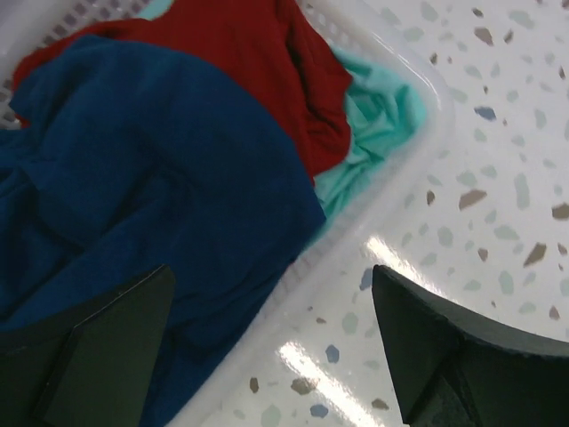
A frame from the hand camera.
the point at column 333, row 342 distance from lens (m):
0.307
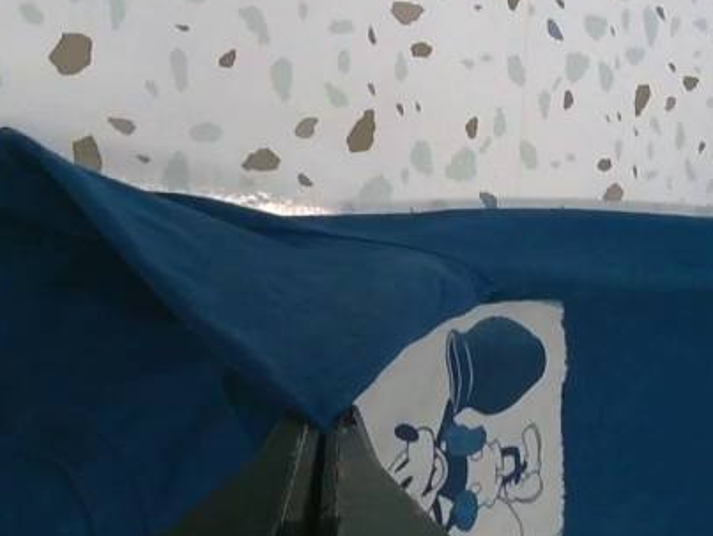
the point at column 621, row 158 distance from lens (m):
0.462
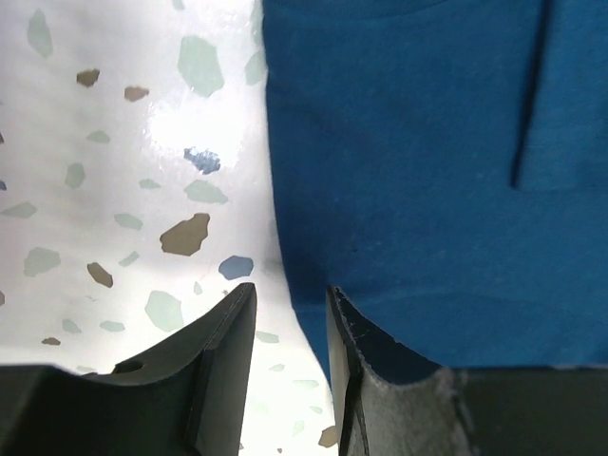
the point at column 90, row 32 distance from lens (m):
0.123
